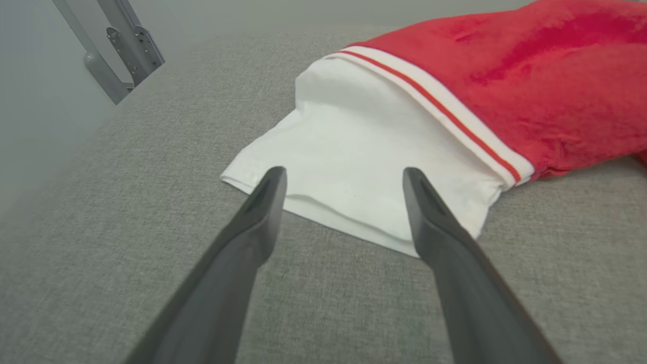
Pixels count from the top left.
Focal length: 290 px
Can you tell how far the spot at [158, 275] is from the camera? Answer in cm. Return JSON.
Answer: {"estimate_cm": 14.4}
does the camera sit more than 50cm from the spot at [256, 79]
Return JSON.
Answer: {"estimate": false}
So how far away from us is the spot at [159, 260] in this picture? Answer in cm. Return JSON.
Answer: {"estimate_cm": 15.0}
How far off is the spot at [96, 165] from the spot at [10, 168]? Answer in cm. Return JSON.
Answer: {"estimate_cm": 43.7}
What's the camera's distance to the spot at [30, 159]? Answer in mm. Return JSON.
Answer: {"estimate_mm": 497}
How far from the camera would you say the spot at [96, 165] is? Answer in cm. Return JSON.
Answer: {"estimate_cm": 20.7}
